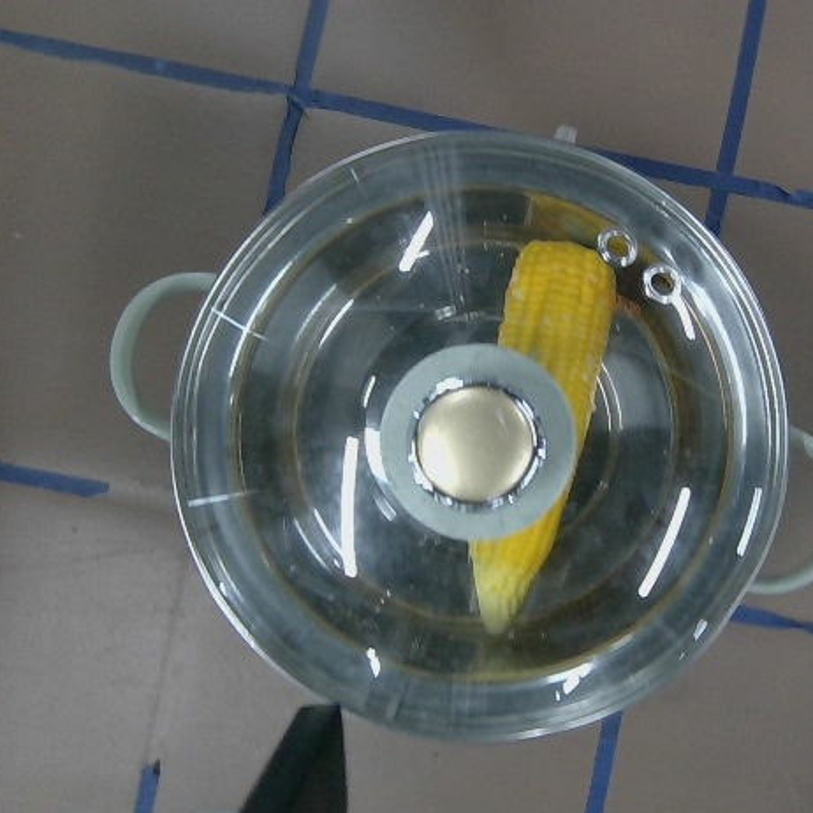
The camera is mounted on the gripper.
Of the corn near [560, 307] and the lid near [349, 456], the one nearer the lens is the corn.
